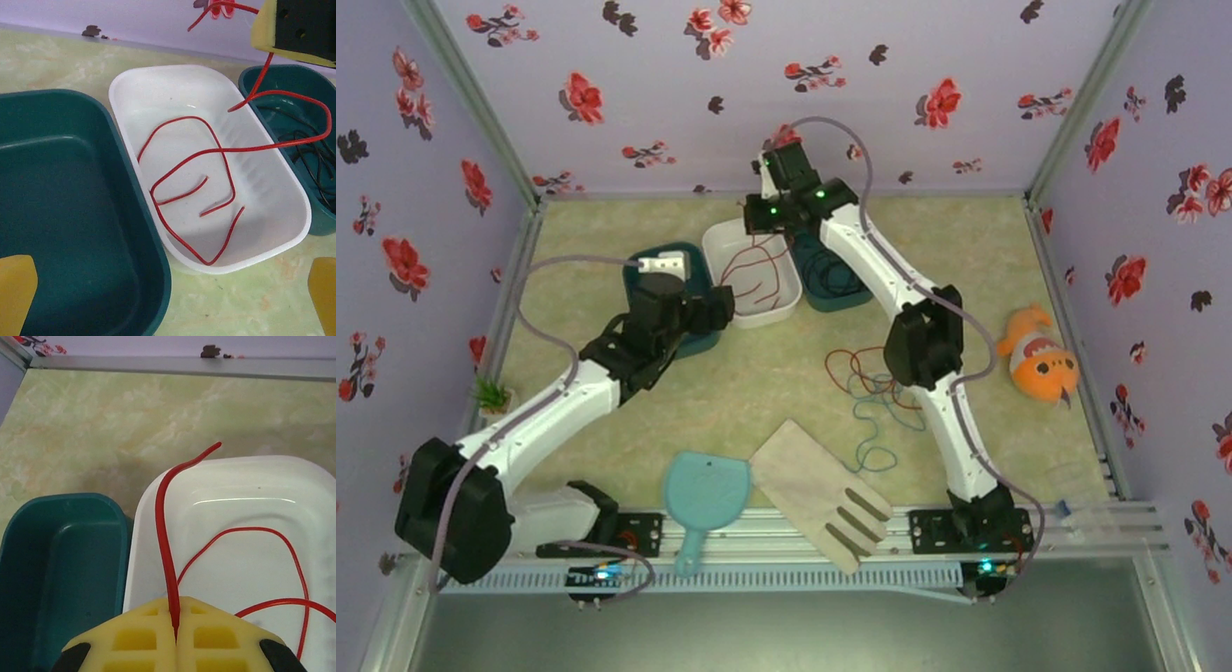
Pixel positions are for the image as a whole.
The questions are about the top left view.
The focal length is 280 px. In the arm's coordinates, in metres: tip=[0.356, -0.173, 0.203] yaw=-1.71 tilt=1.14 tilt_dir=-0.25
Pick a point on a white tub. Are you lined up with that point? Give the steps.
White tub: at (176, 91)
Where the gripper would land if lowered straight down: (121, 317)
Offset right in the image ~ 0.039 m
Offset up in the image ~ 0.270 m
Image right, in the arm's axes = (cos(yaw), sin(yaw)) = (cos(-1.71), sin(-1.71)) = (-0.139, -0.990)
Image up, in the arm's axes = (-sin(yaw), cos(yaw)) = (0.990, -0.139)
Move = offset right * image right + offset up * image up = 0.039 * (-0.139, -0.990) + 0.270 * (0.990, -0.139) = (0.262, -0.076) m
Target = tip + move = (0.356, -0.173) + (0.262, -0.076) = (0.618, -0.249) m
Length of the move = sqrt(0.262**2 + (-0.076)**2) = 0.273 m
Lined up (within 0.02 m)? 0.273 >= 0.02, so no
